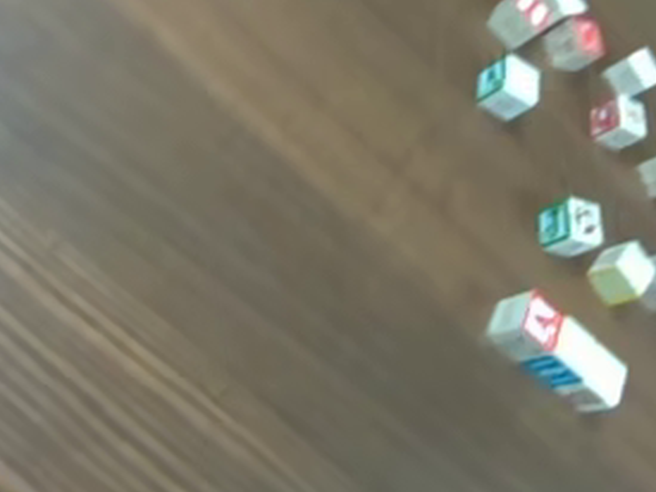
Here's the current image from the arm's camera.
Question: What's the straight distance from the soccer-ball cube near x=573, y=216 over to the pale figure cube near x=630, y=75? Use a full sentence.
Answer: Between the soccer-ball cube near x=573, y=216 and the pale figure cube near x=630, y=75, the distance is 18.2 cm.

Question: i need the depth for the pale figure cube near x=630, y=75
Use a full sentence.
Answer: The camera is separated from the pale figure cube near x=630, y=75 by 64.0 cm.

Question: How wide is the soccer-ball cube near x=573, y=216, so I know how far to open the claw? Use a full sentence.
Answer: The breadth of the soccer-ball cube near x=573, y=216 is about 4.4 cm.

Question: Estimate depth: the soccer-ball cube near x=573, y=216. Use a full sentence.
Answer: As far as I can tell, the soccer-ball cube near x=573, y=216 is 52.3 cm from the camera.

